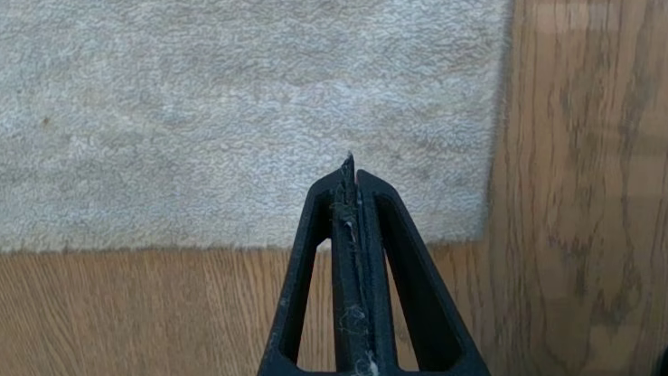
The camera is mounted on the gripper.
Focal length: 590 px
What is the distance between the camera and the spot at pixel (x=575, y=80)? Approximately 452 mm
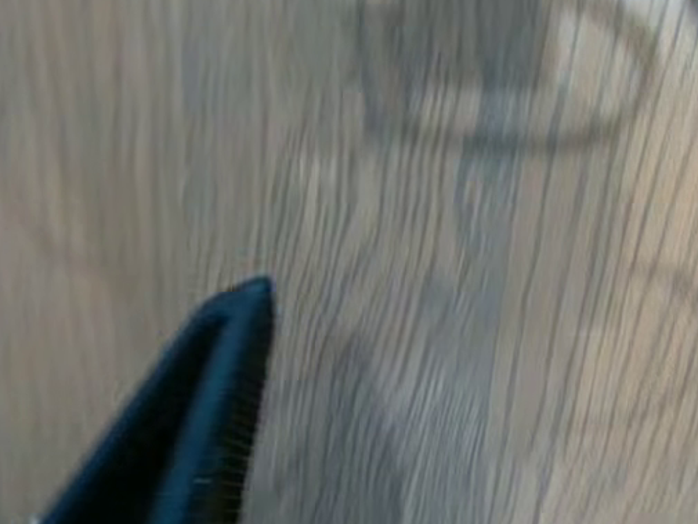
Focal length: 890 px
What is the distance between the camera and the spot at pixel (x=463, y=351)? Approximately 371 mm
